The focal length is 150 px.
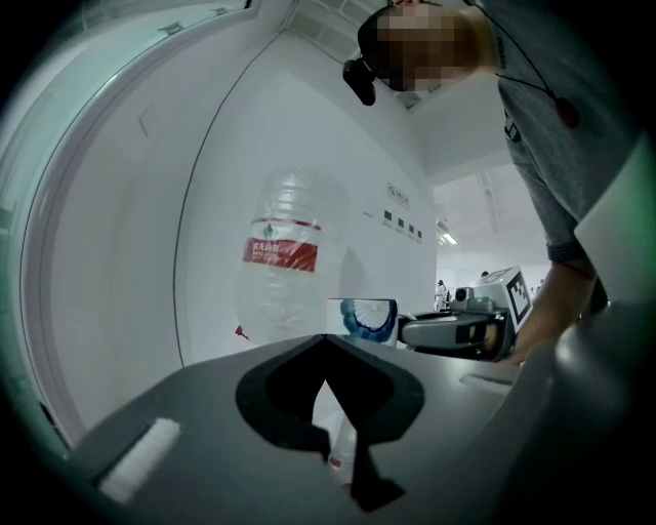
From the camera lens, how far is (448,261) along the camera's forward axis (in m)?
4.759

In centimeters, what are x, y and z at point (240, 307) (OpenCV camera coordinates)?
(-19.8, 10.5, 32.1)

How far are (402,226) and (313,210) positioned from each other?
2.707 ft

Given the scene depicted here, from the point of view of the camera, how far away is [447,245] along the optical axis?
187.64 inches

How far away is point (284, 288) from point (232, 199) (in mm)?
369

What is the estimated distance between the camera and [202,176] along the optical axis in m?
0.378

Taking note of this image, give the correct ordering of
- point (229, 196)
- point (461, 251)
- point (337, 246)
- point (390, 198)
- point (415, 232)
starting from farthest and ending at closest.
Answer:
point (461, 251) → point (415, 232) → point (390, 198) → point (229, 196) → point (337, 246)

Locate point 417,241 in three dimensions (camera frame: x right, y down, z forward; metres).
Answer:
(0.674, -0.149, 1.042)

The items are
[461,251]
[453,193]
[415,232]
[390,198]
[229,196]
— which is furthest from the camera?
[461,251]

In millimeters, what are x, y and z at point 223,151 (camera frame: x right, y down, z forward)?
(-356, -383, 409)

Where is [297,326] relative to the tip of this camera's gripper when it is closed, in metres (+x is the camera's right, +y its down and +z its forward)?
(-0.068, 0.082, 0.195)

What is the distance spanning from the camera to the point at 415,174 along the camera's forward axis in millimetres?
1144

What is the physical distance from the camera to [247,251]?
0.317 metres

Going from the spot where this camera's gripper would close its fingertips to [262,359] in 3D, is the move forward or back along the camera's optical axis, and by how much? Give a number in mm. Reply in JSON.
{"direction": "back", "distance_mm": 41}

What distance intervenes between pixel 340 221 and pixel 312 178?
0.124m

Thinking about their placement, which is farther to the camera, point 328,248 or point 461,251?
point 461,251

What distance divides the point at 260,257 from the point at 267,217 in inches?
3.39

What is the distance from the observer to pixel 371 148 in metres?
0.834

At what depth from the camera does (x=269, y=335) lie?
301 millimetres

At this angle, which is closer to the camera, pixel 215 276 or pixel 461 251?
pixel 215 276

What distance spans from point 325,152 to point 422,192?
102.7 centimetres

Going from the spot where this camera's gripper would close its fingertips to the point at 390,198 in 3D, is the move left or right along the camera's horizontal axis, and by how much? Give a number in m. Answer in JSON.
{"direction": "right", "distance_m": 0.390}

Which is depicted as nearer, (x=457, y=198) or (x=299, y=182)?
(x=299, y=182)

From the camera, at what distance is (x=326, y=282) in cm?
34.2

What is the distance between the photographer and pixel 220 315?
1.324ft

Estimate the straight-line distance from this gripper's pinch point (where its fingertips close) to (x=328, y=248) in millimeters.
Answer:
246

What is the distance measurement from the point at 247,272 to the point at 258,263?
0.039 m
